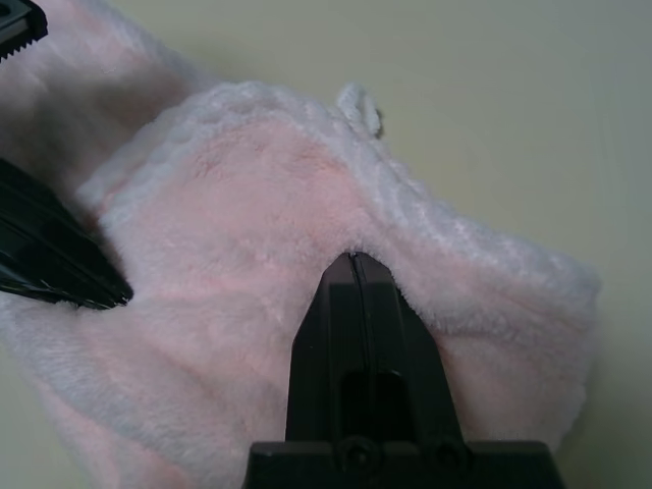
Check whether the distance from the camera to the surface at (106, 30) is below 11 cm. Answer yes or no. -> No.
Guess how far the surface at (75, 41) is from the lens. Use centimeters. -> 15.7 cm.
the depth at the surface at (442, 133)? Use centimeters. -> 14.2 cm.
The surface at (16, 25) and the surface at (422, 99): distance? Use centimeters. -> 13.6 cm.
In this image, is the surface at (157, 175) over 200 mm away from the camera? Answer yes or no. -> No.
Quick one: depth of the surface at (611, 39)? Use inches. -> 5.6 in.
